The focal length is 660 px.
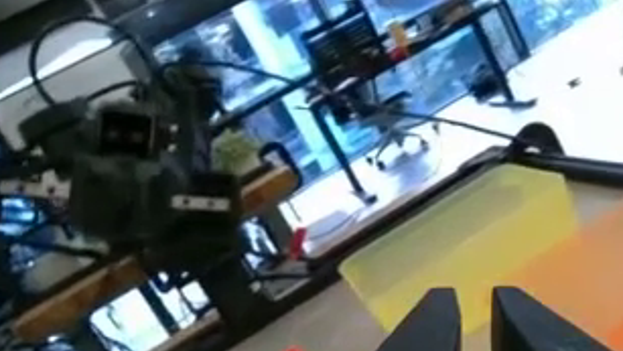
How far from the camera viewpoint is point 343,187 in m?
4.364

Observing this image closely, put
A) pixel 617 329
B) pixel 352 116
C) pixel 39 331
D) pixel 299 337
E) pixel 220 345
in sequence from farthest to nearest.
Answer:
pixel 352 116 → pixel 39 331 → pixel 220 345 → pixel 299 337 → pixel 617 329

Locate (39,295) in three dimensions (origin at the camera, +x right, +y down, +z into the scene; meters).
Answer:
(-0.690, 0.313, 1.826)

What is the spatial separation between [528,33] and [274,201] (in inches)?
129.71

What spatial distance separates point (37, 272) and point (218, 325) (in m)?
1.277

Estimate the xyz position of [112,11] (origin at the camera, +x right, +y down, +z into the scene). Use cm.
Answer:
(-120.7, -101.7, 441.8)

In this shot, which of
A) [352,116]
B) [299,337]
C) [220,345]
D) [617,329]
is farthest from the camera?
[352,116]

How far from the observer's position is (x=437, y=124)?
173.57 inches

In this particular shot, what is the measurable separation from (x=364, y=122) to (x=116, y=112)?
3871 millimetres

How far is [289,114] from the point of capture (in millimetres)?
4478

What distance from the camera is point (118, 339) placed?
177.4cm

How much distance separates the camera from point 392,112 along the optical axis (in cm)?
441.9

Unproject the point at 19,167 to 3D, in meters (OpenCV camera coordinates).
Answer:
(-0.225, -0.005, 0.562)

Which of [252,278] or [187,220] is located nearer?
[187,220]

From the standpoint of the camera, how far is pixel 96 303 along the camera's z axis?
5.758 ft

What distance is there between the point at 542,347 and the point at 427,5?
15.388ft

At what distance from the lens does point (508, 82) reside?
449.1 cm

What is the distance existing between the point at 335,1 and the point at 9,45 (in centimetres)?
200.6

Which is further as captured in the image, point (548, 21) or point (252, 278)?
point (548, 21)

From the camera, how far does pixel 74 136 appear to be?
61.3 centimetres

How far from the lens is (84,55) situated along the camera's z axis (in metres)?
4.137

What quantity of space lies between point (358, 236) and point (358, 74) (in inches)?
142.19

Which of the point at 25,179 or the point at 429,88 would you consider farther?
the point at 429,88
